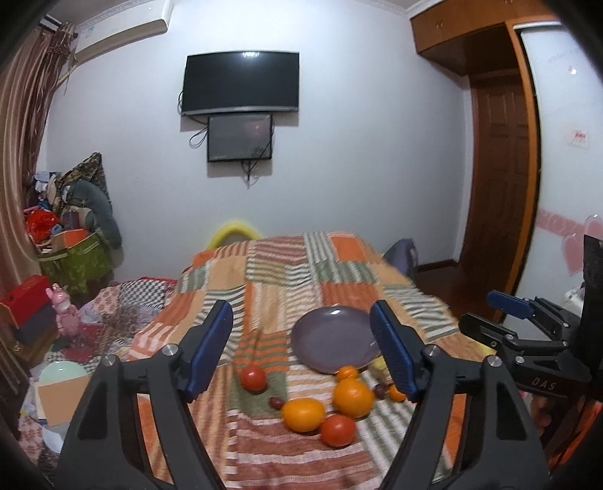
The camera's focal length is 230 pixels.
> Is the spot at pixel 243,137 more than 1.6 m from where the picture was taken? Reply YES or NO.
NO
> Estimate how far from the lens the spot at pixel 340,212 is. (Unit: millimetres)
I'd say 1618 mm.
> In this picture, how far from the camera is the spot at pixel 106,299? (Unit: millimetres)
Roughly 732 mm.
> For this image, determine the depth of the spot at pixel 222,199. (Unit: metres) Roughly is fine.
Around 1.40 m.
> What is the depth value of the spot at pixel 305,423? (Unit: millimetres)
235 mm or so.
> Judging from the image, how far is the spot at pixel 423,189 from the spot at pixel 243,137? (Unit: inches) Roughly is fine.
~58 in
